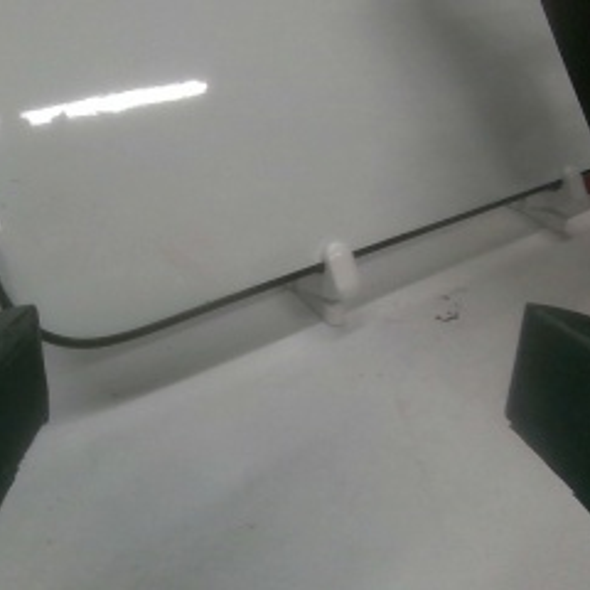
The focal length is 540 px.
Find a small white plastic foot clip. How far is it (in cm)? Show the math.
Position in the image: (325, 288)
Edge pixels: (314, 308), (356, 262)
Span in pixels = sqrt((356 - 314)^2 + (308 - 262)^2) = 62 px
Actual span: about 2.7 cm
Depth = focal length * actual span / span in pixels = 540 * 2.7 / 62 = 23.5 cm
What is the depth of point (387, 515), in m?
0.17
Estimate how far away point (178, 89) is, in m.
0.18
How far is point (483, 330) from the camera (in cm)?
23.4
